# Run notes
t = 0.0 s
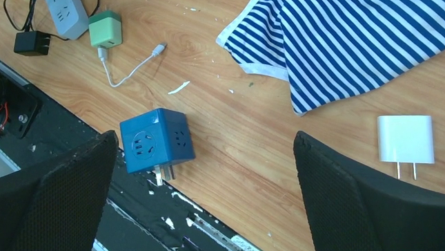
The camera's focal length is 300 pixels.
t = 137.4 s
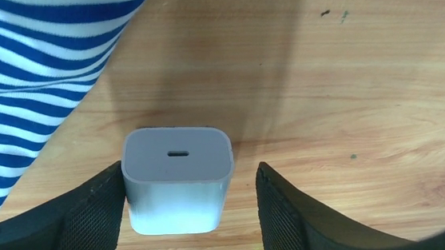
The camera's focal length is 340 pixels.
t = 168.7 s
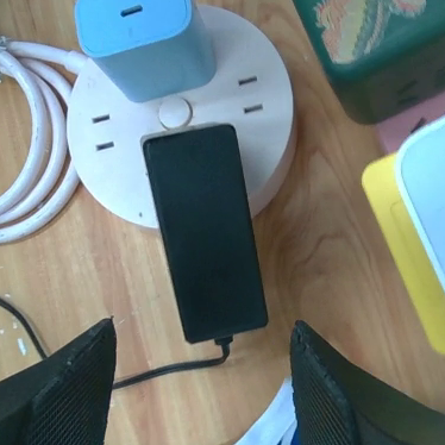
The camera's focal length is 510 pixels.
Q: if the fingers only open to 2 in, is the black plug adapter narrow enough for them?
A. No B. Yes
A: B
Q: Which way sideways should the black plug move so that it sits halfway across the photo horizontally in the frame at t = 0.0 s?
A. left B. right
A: B
